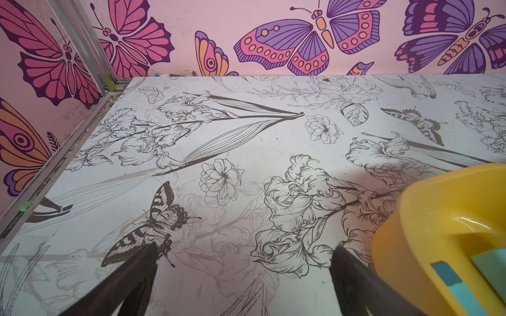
For the yellow tray located at x=447, y=224, what's the left/right correction for the gripper? A rough figure will do. Tell me briefly. -> 20 centimetres right to line up with the yellow tray located at x=447, y=224.
How far from the camera would you say the yellow tray located at x=447, y=224 is? A rough figure will do. Tell me briefly. -> The camera is 18 centimetres from the yellow tray located at x=447, y=224.
